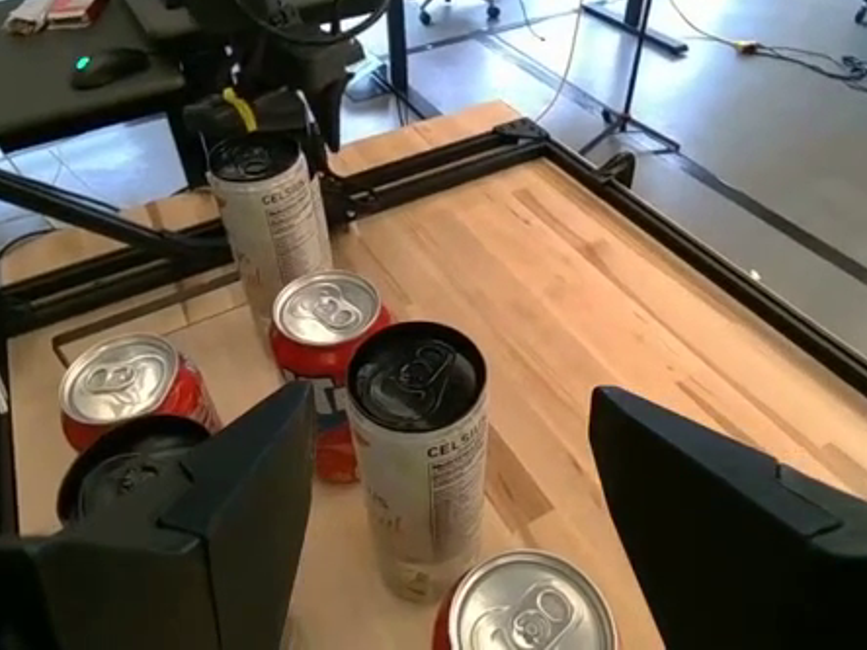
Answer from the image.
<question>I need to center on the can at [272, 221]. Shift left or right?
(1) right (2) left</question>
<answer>2</answer>
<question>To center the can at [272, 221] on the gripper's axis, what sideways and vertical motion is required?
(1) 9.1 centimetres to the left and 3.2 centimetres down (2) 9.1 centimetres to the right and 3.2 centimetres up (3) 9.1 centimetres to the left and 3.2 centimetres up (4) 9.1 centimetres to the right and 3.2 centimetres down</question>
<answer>1</answer>
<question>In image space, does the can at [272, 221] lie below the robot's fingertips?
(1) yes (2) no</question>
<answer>2</answer>
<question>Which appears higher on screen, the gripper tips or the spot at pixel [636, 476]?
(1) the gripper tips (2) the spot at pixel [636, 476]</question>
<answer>1</answer>
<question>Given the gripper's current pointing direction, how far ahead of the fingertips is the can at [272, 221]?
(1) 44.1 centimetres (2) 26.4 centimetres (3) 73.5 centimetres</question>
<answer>2</answer>
